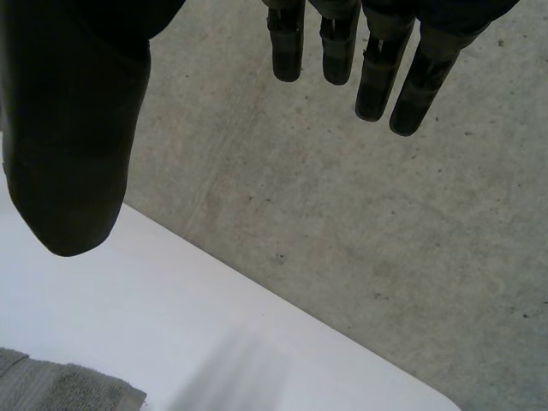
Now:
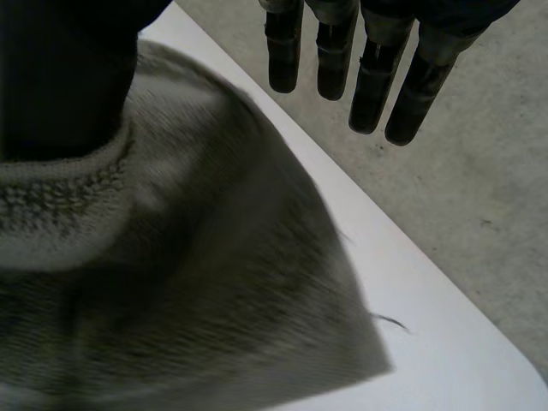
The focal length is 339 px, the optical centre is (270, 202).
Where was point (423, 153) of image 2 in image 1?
[314, 253]
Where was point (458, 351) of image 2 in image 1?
out of view
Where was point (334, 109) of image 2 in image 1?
[234, 232]
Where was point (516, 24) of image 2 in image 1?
[345, 152]
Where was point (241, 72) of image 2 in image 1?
[143, 217]
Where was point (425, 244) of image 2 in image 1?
[340, 326]
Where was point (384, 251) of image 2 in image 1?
[309, 350]
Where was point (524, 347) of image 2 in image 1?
[439, 386]
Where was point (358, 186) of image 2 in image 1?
[272, 292]
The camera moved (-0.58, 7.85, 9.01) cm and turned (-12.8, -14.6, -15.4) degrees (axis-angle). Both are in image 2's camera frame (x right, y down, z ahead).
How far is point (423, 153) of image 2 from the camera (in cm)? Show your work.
Same point in image 1: (314, 253)
Lens distortion: small
Corrected for the turn = (314, 253) rotated by (12.8, 14.6, 15.4) degrees = (399, 201)
Shift in y = 201 - 153 = 48 px
Pixels from centre = 201 - 202 = -1 px
Depth = (focal length × move down - pixels from centre × move ahead) / shift = (339 × 7.85 - (-1) × 9.01) / 48 = (2661.15 - (-9.01)) / 48 = 2670.16 / 48 = 55.6 cm
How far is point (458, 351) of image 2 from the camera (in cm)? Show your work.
Same point in image 1: out of view, so can't triangulate
Estimated depth ≈ 41.6 cm
